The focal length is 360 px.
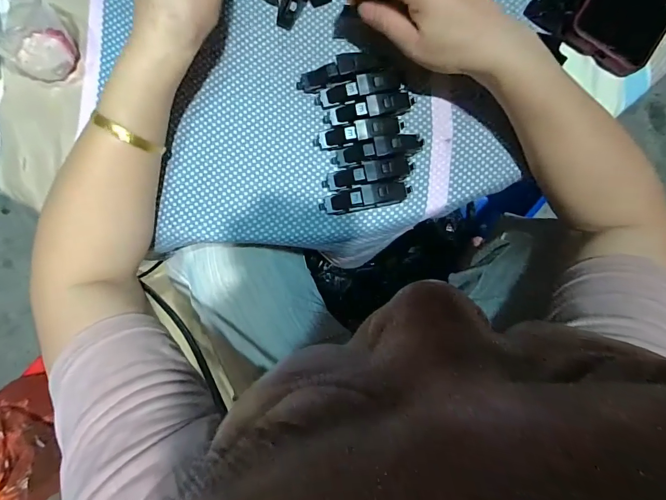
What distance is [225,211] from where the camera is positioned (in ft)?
1.07

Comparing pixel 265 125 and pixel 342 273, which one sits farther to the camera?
pixel 342 273

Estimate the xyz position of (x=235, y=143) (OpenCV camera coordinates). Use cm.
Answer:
(-9.0, -9.7, 32.9)

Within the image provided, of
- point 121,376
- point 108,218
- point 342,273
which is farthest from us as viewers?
point 342,273

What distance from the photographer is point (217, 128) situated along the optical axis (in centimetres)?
32.9

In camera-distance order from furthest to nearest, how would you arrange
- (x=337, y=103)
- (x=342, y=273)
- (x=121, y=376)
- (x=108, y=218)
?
(x=342, y=273), (x=337, y=103), (x=108, y=218), (x=121, y=376)

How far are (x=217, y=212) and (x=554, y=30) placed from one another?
1.162 ft

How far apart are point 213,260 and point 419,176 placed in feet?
0.73

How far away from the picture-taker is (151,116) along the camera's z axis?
0.28 meters

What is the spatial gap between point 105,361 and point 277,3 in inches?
13.03

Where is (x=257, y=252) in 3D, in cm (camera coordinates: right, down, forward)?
(-8.2, 0.3, 38.9)

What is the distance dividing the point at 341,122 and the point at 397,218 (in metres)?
0.10

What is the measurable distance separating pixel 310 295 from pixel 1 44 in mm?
393

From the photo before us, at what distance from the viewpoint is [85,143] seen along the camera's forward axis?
0.27 meters

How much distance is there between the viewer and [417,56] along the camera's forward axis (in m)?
0.27

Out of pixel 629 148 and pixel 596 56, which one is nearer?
pixel 629 148

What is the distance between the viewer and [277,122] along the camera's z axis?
0.33 metres

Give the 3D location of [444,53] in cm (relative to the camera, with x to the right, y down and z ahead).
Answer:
(8.4, -14.7, 26.9)

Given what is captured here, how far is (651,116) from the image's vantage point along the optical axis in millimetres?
1205

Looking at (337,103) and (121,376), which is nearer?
(121,376)

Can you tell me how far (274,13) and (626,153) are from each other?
1.082 ft

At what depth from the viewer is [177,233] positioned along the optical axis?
1.076 feet

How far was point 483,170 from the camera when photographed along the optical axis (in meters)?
0.33
